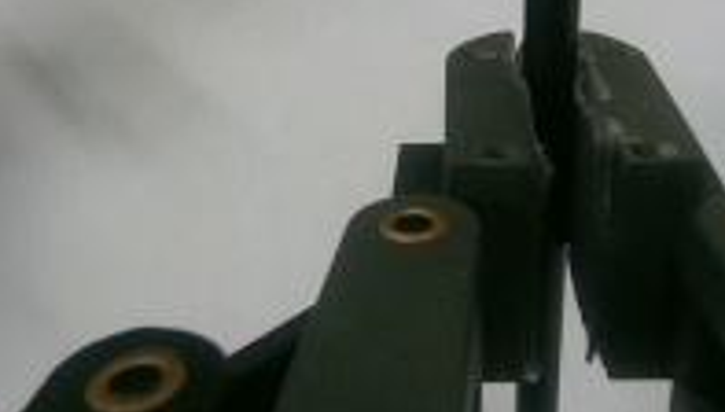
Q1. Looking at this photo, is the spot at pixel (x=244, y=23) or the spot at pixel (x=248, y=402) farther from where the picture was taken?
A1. The spot at pixel (x=244, y=23).

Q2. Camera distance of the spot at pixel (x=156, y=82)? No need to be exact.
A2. 15in.

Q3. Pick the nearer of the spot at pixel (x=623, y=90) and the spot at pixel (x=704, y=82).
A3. The spot at pixel (x=623, y=90).

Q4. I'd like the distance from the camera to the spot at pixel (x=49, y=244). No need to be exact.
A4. 13in.

